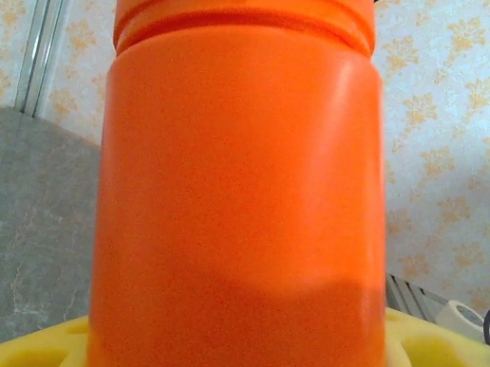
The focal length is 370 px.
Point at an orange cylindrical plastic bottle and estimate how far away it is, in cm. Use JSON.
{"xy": [237, 290], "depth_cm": 4.8}
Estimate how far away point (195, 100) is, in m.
0.050
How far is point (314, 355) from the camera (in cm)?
5.0
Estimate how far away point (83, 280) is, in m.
0.363
